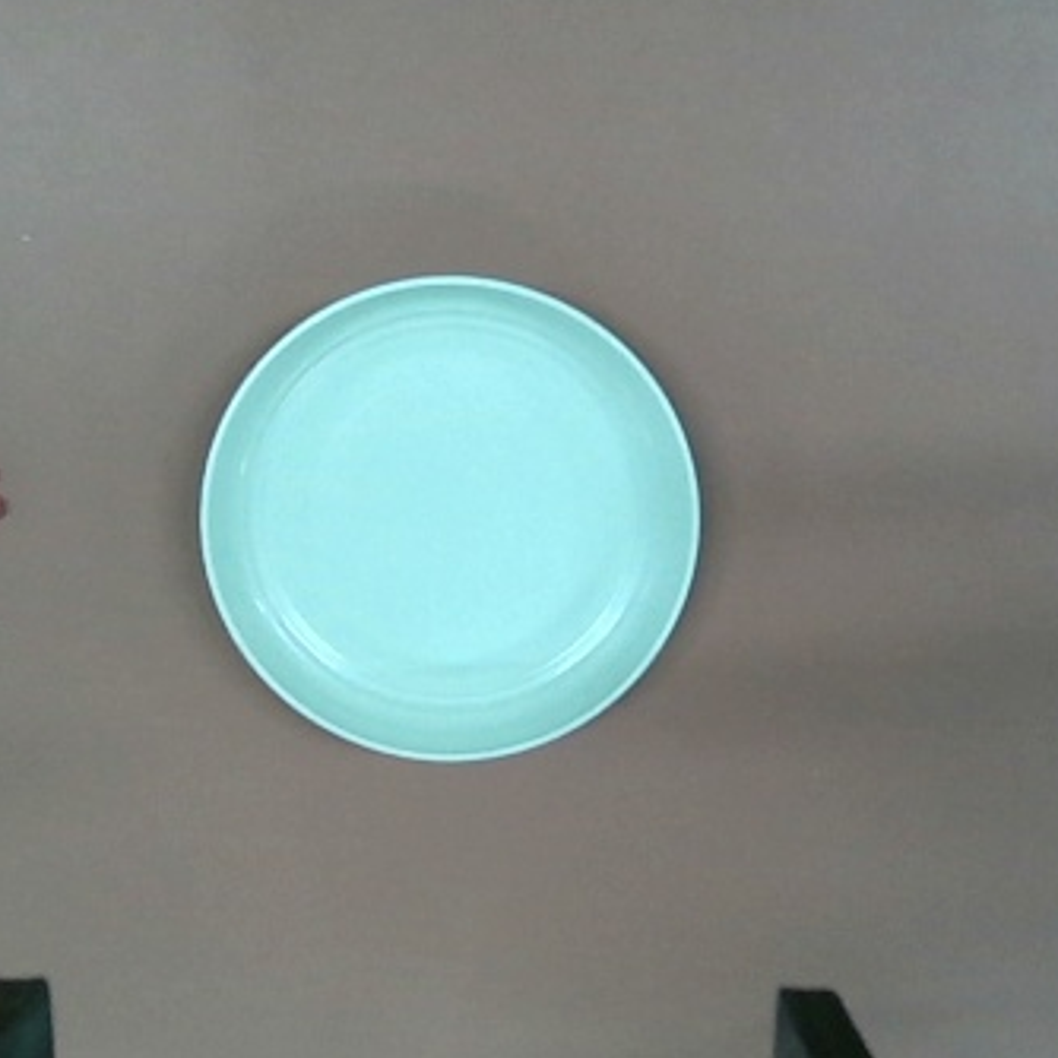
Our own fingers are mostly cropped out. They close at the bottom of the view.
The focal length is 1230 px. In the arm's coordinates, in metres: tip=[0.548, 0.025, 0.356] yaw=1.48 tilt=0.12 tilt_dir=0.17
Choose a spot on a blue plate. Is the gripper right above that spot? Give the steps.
Blue plate: pixel (451, 502)
Spot straight below the gripper: (442, 514)
Gap right in the picture: about 0.004 m
Gap up in the picture: about 0.005 m
Picture right, in the arm's axes = (cos(yaw), sin(yaw)) = (cos(1.48), sin(1.48)) = (0.091, 0.996)
Picture up, in the arm's axes = (-sin(yaw), cos(yaw)) = (-0.996, 0.091)
Move = gap right * picture right + gap up * picture up = 0.004 * (0.091, 0.996) + 0.005 * (-0.996, 0.091) = (-0.005, 0.004) m
Target = tip + move = (0.548, 0.025) + (-0.005, 0.004) = (0.543, 0.029) m
Distance to move = sqrt((-0.005)^2 + 0.004^2) = 0.006 m
Lined up (within 0.02 m)? 0.006 < 0.02, so yes
